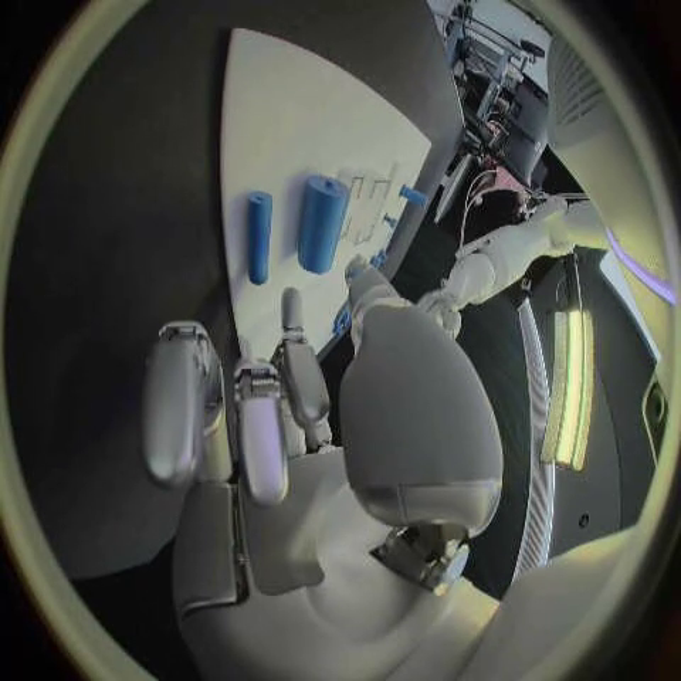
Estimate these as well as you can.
Find out if the thick blue cylinder at pixel (322, 222) is farther than 6.4 cm from the camera
(a) Yes
(b) No
a
Figure out whether the surface at (278, 214) or the surface at (302, 261) is nearer the camera.
(a) the surface at (302, 261)
(b) the surface at (278, 214)
b
Has the surface at (365, 253) got more than 60 cm of space between it and the camera?
(a) Yes
(b) No
b
Tell which is farther away: the surface at (460, 161) or the surface at (281, 182).
(a) the surface at (460, 161)
(b) the surface at (281, 182)
a
Checking: how far is the surface at (271, 134) from my camera right now?
(a) 7.9 cm
(b) 15.8 cm
a
